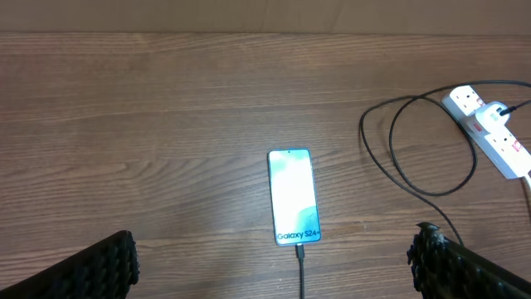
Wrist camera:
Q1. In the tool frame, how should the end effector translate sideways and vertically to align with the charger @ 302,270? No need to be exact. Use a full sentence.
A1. Move the gripper 6 cm to the right and 29 cm down.

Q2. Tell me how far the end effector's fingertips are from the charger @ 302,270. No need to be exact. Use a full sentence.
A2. The gap between the jaw tips and the charger @ 302,270 is about 37 cm.

